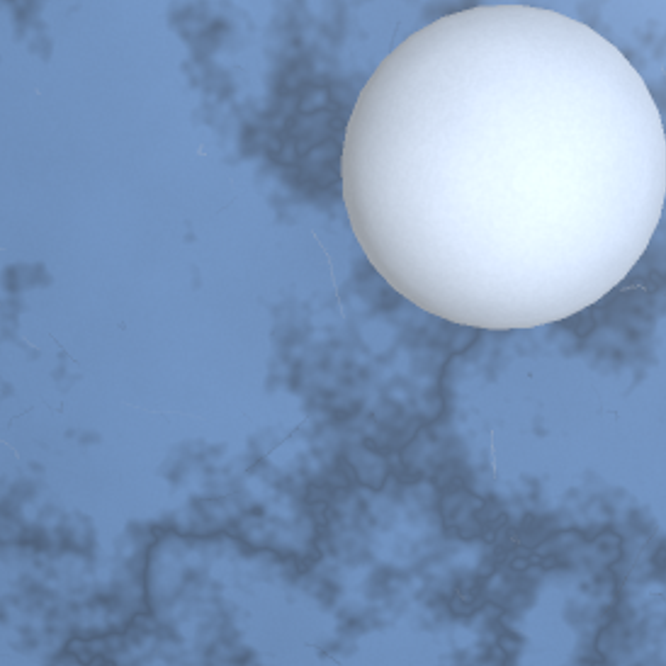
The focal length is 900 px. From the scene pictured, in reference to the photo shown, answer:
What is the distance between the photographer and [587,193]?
0.13m

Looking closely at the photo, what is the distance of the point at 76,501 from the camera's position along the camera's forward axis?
210mm

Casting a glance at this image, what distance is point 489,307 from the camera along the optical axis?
5.70 inches

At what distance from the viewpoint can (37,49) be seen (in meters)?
0.19
